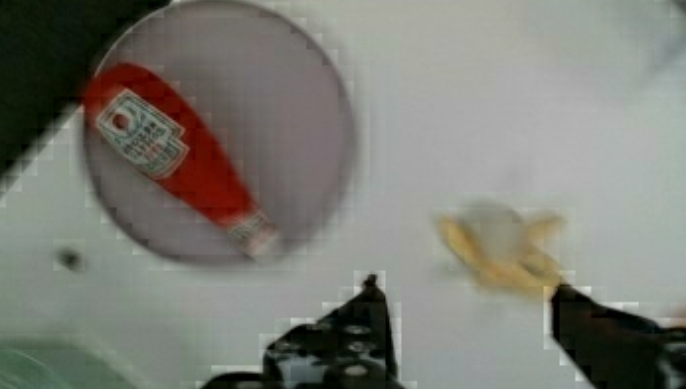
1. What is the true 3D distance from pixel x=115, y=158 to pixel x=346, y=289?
249 millimetres.
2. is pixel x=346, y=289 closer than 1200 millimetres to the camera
Yes.
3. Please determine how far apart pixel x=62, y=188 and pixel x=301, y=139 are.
226 millimetres.
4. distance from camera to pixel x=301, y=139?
578 millimetres.
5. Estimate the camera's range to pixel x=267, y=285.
573 millimetres.
